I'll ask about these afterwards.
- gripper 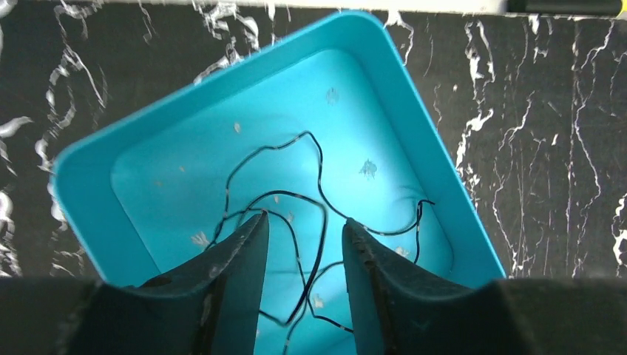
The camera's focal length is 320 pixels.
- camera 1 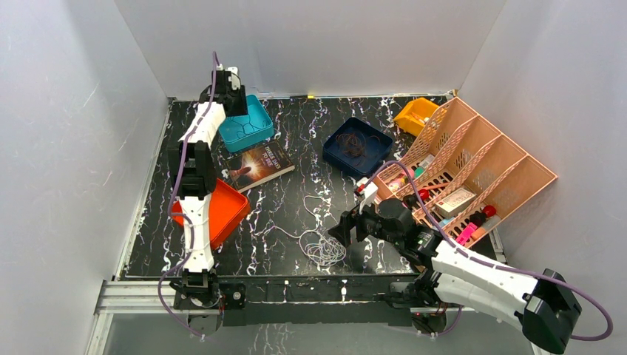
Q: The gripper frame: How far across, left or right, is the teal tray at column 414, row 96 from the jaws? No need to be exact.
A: right: 6 centimeters
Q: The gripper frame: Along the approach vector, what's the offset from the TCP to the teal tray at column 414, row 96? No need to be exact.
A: roughly 6 centimeters
